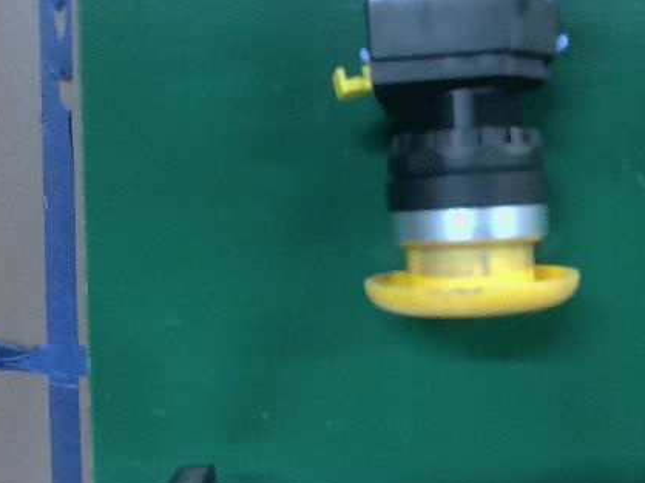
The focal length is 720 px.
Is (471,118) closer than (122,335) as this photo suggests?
Yes

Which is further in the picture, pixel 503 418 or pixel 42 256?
pixel 42 256

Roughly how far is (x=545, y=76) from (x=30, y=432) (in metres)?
0.20

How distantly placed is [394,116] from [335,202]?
0.02 meters

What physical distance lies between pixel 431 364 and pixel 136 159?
7.4 centimetres

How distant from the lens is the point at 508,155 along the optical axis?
115 millimetres

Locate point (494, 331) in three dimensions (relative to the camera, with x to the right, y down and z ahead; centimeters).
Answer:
(3.5, 1.8, 14.5)

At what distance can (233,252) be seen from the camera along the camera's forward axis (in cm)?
15.0

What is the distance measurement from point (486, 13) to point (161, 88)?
68 millimetres

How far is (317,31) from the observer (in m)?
0.14

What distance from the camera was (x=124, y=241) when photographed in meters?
0.15

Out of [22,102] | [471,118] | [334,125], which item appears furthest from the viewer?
[22,102]

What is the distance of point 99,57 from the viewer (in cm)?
14.7

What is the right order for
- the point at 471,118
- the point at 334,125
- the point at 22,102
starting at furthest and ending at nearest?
1. the point at 22,102
2. the point at 334,125
3. the point at 471,118

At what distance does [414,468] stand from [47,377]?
0.457 ft

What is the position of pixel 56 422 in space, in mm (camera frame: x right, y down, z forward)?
(-86, 58, 242)

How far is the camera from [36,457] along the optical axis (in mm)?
245

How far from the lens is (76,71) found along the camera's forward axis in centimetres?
22.4

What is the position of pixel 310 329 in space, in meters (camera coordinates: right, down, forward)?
(-0.002, 0.018, 0.150)

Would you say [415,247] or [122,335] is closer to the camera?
[415,247]

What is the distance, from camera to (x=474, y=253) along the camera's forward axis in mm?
116

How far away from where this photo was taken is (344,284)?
0.15m

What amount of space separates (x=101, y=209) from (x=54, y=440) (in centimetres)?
12.3
